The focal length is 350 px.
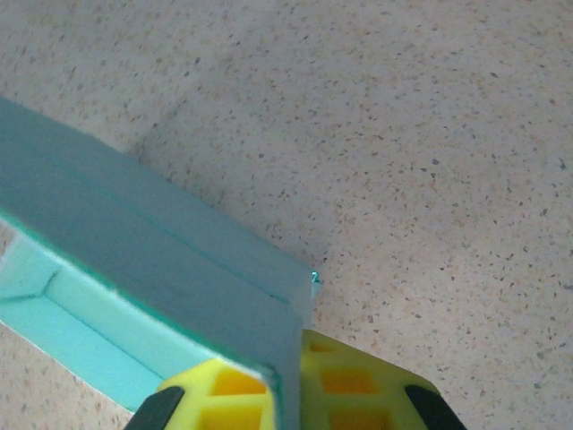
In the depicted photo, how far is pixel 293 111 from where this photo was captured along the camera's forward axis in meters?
0.228

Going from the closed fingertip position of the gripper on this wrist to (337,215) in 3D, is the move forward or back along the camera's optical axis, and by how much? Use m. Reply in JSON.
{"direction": "forward", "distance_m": 0.126}

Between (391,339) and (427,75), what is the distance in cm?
16.9

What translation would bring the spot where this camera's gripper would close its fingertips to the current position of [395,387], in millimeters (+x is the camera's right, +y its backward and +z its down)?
(18, 30, -4)

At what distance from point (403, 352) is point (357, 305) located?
3.9 centimetres

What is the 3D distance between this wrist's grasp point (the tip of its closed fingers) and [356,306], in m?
0.128

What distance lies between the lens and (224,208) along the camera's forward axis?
8.78 inches

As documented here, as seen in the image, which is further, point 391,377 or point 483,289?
point 483,289

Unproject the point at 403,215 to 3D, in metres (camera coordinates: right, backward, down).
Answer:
(0.072, -0.217, -0.002)

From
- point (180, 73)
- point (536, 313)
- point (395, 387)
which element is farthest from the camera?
point (180, 73)

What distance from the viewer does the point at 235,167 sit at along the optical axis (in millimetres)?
226

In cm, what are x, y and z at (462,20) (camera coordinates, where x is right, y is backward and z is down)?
(11.6, -22.9, -13.1)

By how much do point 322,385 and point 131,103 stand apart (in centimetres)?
22.8

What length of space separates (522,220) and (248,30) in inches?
8.46

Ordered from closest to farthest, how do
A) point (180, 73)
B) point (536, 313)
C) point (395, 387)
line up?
point (395, 387) → point (536, 313) → point (180, 73)

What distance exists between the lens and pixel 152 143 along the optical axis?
23.0 cm

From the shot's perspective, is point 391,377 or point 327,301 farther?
point 327,301

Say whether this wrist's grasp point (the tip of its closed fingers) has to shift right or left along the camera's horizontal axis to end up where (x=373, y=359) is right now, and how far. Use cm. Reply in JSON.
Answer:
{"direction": "right", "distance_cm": 1.7}

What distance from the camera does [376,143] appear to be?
0.223 m

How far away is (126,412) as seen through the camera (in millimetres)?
212

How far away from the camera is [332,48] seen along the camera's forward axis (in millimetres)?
232

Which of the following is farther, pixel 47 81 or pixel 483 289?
pixel 47 81

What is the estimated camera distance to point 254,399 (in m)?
0.061

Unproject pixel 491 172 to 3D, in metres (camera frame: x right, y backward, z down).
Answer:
(0.127, -0.217, -0.029)

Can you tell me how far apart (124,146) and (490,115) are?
0.238 metres

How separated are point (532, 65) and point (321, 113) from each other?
0.139m

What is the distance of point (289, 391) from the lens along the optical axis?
0.204 ft
